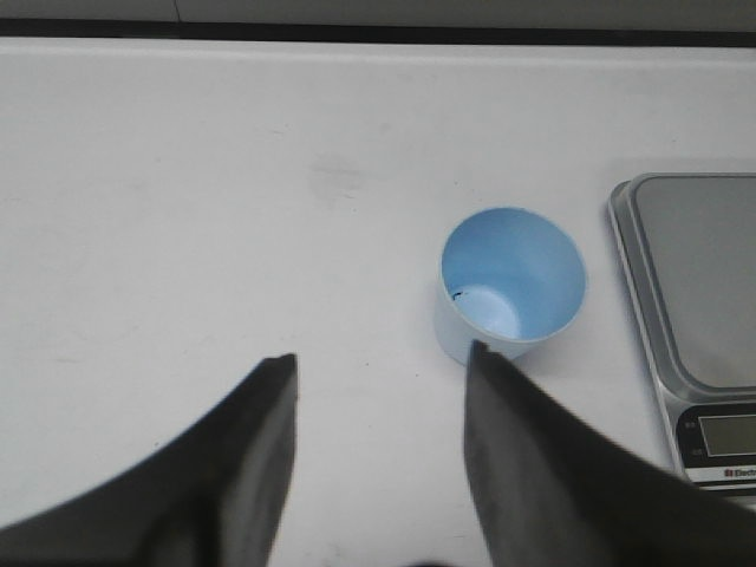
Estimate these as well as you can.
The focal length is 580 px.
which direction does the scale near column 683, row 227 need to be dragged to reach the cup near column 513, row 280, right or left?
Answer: left
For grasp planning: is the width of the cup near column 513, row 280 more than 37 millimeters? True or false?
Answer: True
